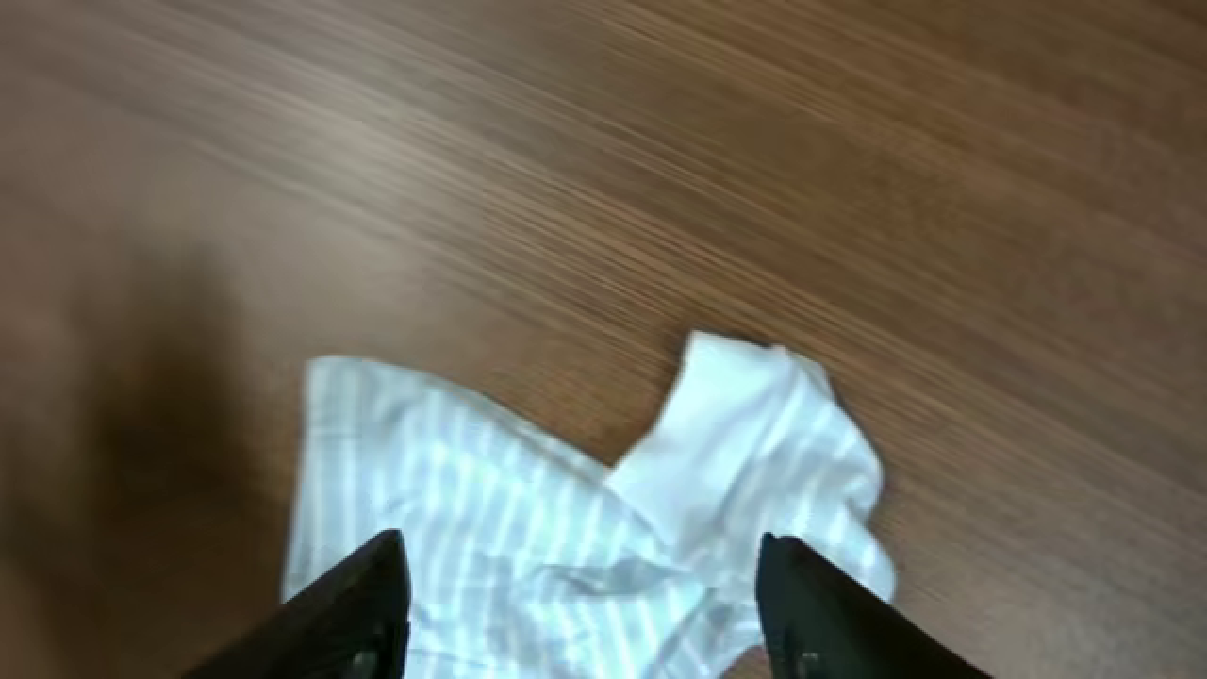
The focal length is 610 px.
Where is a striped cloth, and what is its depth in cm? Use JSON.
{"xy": [585, 559], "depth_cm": 21.0}
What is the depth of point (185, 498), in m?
0.228
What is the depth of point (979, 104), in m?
0.203
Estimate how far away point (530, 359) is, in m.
0.215
